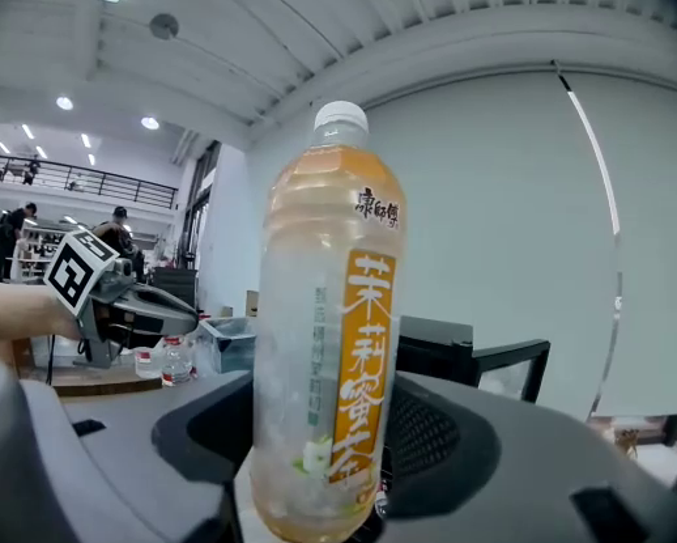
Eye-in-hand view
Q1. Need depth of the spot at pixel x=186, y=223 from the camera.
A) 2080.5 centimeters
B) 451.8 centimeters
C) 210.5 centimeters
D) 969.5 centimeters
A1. B) 451.8 centimeters

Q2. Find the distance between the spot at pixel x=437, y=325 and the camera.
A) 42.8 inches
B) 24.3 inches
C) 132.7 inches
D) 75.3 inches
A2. B) 24.3 inches

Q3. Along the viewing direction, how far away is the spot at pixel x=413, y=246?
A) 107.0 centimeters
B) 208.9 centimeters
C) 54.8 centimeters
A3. A) 107.0 centimeters

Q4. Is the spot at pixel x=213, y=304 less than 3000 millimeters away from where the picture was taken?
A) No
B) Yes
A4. B) Yes

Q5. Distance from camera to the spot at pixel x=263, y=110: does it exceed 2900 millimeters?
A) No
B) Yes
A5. A) No

